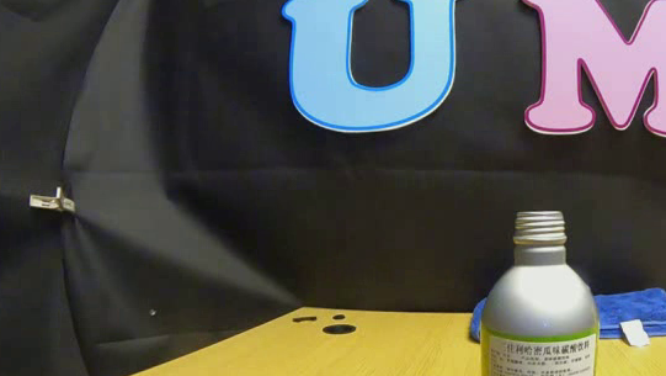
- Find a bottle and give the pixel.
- <538, 355>
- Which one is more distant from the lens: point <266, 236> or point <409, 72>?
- Point <266, 236>.
